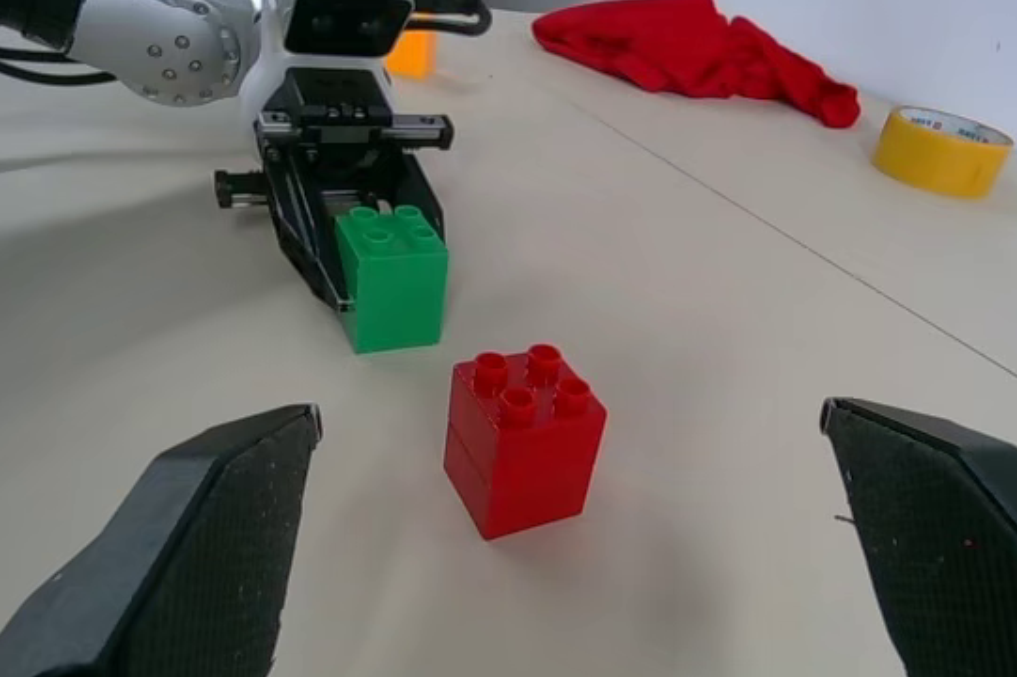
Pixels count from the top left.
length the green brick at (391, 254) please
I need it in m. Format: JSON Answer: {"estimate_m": 0.046}
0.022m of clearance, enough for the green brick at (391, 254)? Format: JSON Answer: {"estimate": false}
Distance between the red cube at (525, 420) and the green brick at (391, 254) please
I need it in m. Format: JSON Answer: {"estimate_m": 0.092}
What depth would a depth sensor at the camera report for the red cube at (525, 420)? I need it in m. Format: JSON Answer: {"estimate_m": 0.184}
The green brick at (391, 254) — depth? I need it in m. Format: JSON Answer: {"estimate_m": 0.247}
